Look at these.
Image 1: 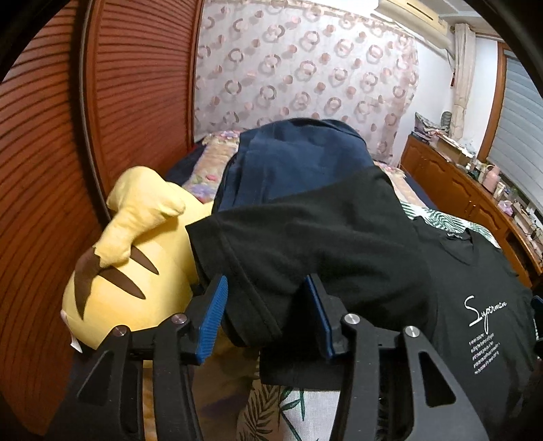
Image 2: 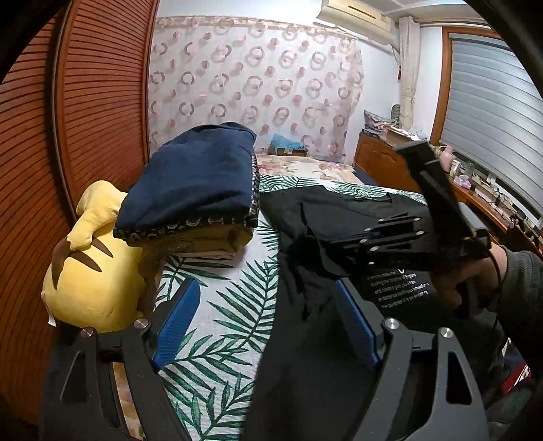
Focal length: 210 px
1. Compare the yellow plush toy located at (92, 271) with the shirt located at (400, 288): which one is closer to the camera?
The shirt
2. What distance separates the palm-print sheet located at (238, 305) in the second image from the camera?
18 centimeters
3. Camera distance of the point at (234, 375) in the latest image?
12 centimeters
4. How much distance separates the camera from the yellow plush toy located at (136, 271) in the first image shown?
25 centimeters
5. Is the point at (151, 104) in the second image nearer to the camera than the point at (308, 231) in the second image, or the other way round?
The point at (308, 231) in the second image
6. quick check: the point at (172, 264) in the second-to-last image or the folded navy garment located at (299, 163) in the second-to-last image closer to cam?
The folded navy garment located at (299, 163) in the second-to-last image
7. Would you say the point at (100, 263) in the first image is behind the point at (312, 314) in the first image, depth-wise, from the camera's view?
Yep
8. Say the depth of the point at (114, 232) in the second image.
19 centimeters
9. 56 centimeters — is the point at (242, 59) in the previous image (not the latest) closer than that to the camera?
Nope
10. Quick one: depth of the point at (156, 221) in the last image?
18 centimeters
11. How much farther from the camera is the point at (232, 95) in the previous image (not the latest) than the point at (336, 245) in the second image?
134 centimeters
